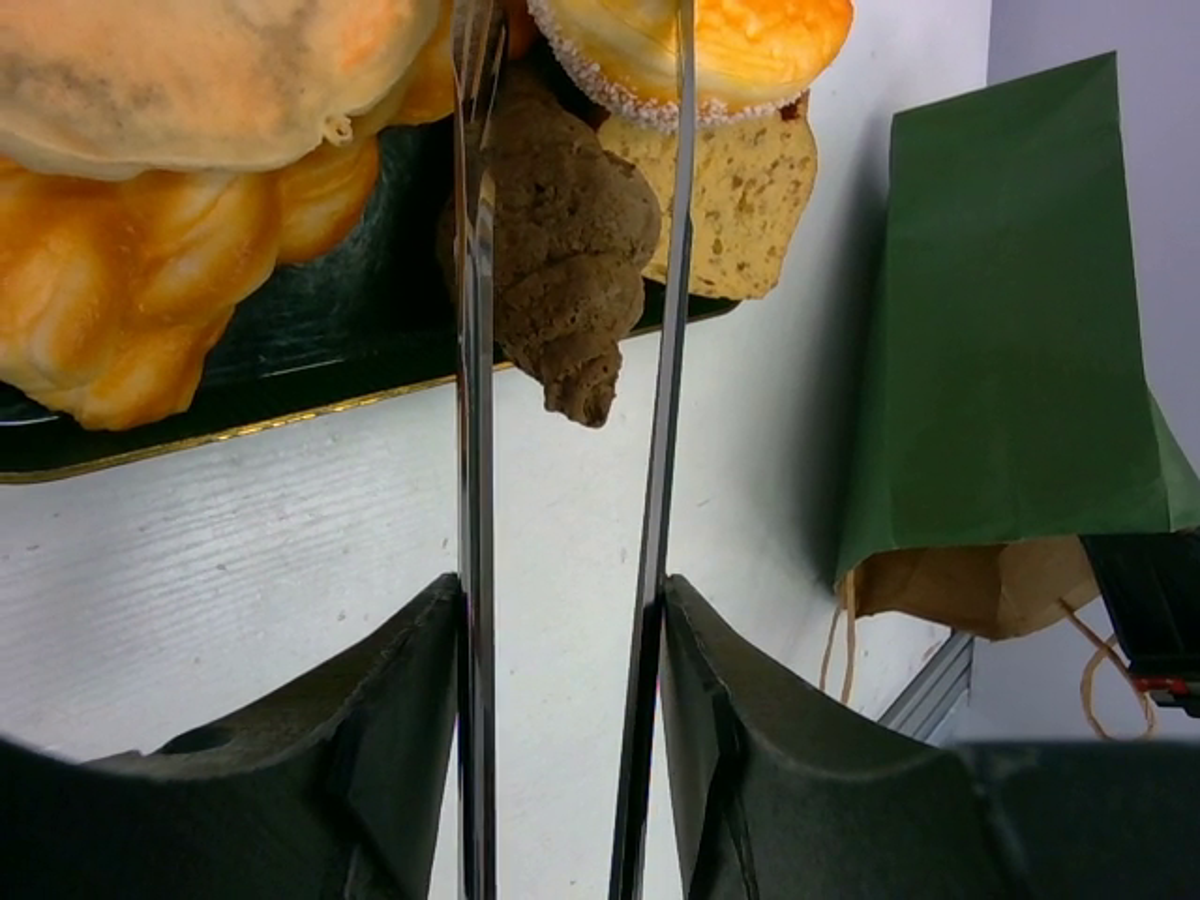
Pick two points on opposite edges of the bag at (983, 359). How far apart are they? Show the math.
True size ≈ 30.1 cm
Endpoints: (933, 106), (1036, 628)
Size in the image = √((1036 - 933)² + (628 - 106)²) = 532 px
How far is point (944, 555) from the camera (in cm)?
46.4
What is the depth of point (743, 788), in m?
0.063
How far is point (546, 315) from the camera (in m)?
0.200
